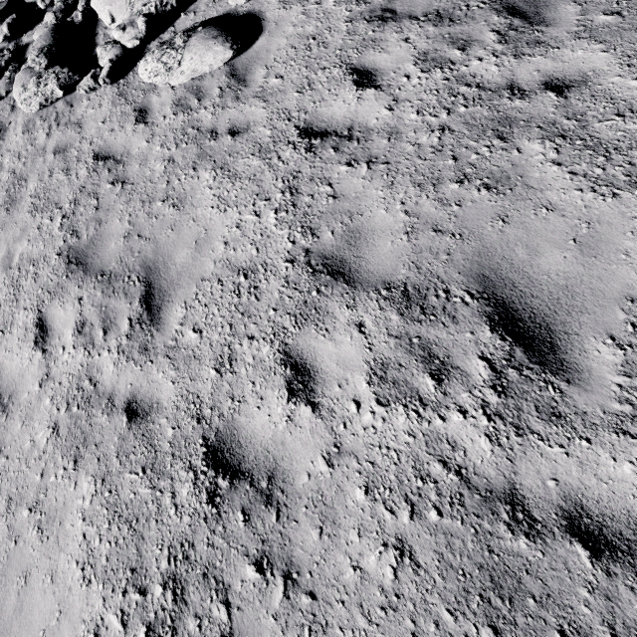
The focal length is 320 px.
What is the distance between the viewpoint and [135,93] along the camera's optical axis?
6.14 metres

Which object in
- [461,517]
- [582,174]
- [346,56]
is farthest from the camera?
[346,56]

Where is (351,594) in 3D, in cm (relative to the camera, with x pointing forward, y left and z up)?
(225, -24, -195)

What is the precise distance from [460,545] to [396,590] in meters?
0.53

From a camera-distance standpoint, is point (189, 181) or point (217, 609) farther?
point (189, 181)

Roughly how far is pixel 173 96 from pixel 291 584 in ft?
23.9

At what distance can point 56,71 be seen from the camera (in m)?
6.76

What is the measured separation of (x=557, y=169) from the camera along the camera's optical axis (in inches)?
120

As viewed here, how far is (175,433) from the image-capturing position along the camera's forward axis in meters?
3.28

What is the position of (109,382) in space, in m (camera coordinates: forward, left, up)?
(3.87, 2.54, -0.78)

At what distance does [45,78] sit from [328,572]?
33.5 feet

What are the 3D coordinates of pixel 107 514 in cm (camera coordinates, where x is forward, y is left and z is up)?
(313, 207, -192)

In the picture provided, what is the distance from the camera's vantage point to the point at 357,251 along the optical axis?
11.0ft

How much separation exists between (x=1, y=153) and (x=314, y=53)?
23.4 ft

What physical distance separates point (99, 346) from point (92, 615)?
9.06ft

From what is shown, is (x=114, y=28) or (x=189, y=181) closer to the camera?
(x=189, y=181)

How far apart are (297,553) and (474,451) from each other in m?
1.57

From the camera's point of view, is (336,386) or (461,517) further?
(336,386)

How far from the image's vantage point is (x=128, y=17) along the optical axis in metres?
6.67

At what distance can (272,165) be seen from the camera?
171 inches

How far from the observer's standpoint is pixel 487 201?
3133 mm

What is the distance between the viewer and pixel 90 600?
283 centimetres

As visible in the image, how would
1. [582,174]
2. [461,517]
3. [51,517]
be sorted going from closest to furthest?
[461,517], [582,174], [51,517]
